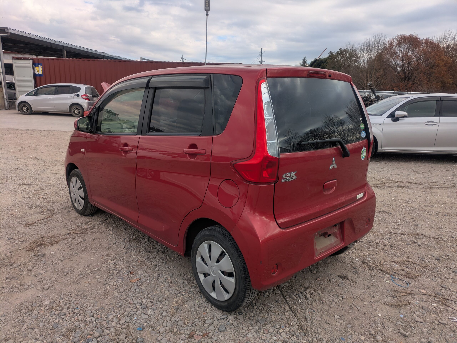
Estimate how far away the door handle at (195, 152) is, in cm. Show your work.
Opposite edges: (183, 151), (205, 152)
True span: about 14.0 cm
Span in pixels = sqrt((205 - 183)^2 + (152 - 151)^2) = 22 px
Focal length: about 330 px
Depth = focal length * true span / span in pixels = 330 * 14.0 / 22 = 210.0 cm
